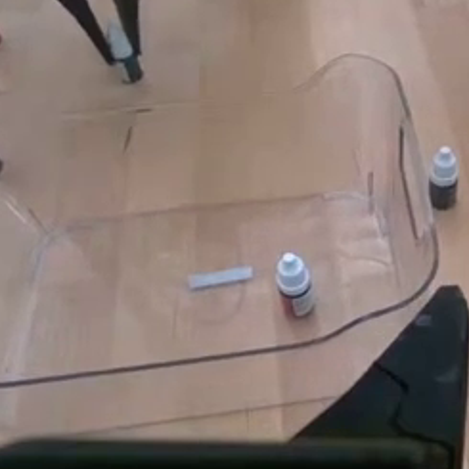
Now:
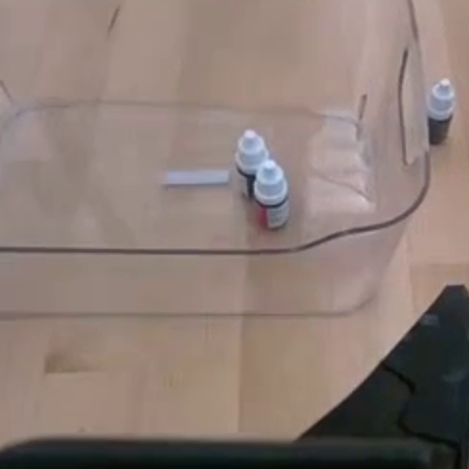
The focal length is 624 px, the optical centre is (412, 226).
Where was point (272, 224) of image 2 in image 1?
[299, 313]
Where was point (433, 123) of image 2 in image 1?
[439, 191]
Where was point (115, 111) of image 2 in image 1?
[139, 226]
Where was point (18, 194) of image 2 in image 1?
[57, 319]
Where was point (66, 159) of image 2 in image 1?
[98, 279]
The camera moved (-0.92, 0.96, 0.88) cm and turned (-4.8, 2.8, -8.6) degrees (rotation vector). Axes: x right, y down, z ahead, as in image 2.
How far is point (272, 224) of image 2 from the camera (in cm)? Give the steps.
Same point in image 1: (299, 313)
Lens distortion: small
Without the rotation = (299, 313) rotated by (4.8, -2.8, 8.6) degrees = (260, 241)
Disparity in y = 241 - 224 = 17 px
Pixels from centre = 241 - 226 = 15 px
Depth = (focal length * move down - pixels from centre * move ahead) / disparity = (624 * 0.96 - 15 * 0.88) / 17 = (599.04 - 13.2) / 17 = 585.84 / 17 = 34.5 cm
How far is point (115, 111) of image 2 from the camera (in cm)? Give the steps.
Same point in image 1: (139, 226)
Lens distortion: small
Without the rotation = (139, 226) rotated by (4.8, -2.8, 8.6) degrees = (107, 129)
Disparity in y = 129 - 111 = 18 px
Pixels from centre = 129 - 226 = -97 px
Depth = (focal length * move down - pixels from centre * move ahead) / disparity = (624 * 0.96 - (-97) * 0.88) / 18 = (599.04 - (-85.36)) / 18 = 684.4 / 18 = 38.0 cm
